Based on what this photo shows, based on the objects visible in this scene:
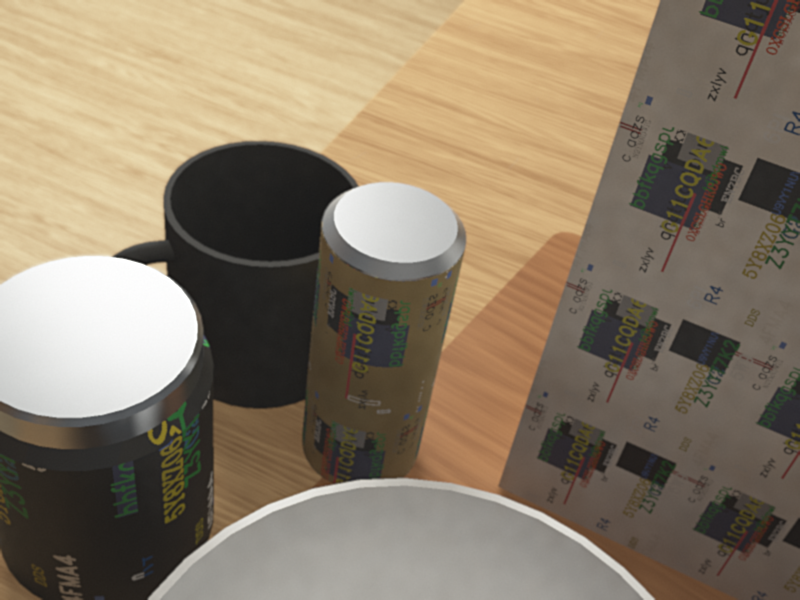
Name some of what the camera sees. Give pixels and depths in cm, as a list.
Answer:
- jar (102, 429): 30.7 cm

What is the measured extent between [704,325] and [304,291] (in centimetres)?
16.3

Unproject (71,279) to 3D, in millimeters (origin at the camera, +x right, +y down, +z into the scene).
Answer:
(-114, -7, 345)

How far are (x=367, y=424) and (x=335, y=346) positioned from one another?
4.1 cm

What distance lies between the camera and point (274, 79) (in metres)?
1.822

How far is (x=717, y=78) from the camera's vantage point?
28.8cm

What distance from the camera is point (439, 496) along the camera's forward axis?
13.77 inches

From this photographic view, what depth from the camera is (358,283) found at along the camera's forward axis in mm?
348

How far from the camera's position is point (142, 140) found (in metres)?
1.640

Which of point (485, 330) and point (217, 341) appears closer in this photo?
point (217, 341)

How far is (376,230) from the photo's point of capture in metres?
0.353

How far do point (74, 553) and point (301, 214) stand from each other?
7.88 inches

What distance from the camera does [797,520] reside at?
1.235ft

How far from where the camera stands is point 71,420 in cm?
30.3

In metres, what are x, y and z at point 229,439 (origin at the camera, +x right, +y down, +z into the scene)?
(-0.077, 0.063, 0.446)

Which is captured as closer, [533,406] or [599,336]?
[599,336]

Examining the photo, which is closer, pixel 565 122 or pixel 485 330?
pixel 485 330

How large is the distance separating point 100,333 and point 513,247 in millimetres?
293
